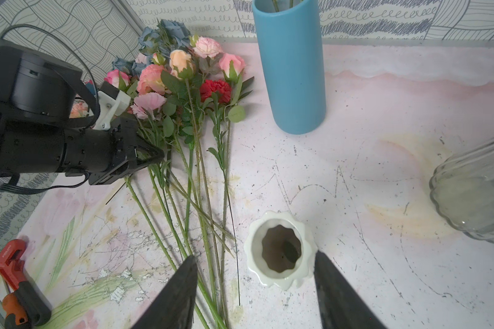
Sighting down the gripper, is the red carnation at 219,86 within 0.03m of that line? Answer yes or no.
No
Sighting down the gripper, is the small white vase at 259,250 within 0.04m of that line? Answer yes or no.
No
Sighting down the gripper, is the matte blue cylindrical vase at 287,31 within 0.05m of that line? Answer yes or no.
No
How far does the hand have to reach forward to get level with the small white vase at 259,250?
Something like 0.053m.
how much further does the gripper need to advance to be level with the red carnation at 219,86
Around 0.364m forward.
